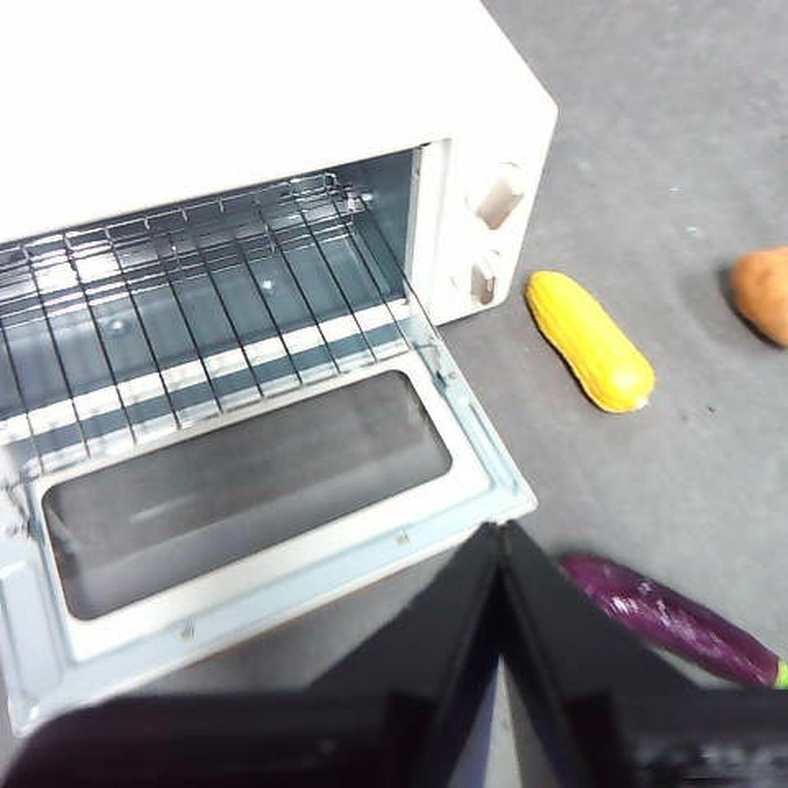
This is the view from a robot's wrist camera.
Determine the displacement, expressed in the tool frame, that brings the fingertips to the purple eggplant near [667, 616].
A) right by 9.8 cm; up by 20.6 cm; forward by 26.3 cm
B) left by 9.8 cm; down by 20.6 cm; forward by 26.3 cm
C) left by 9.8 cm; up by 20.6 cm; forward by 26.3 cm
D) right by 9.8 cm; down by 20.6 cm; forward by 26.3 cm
D
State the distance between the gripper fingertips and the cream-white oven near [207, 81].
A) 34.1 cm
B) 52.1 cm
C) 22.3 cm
A
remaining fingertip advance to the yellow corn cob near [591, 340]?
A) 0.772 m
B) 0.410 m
B
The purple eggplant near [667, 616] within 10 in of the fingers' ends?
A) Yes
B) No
B
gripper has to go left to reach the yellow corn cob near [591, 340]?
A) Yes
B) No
B
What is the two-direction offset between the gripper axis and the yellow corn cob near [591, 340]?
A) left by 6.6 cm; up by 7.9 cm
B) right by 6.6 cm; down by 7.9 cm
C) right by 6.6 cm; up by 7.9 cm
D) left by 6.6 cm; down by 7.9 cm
B
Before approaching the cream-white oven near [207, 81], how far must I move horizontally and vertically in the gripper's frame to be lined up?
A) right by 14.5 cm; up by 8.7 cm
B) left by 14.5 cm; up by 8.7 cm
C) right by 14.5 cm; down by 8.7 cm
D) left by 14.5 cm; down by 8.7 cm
B
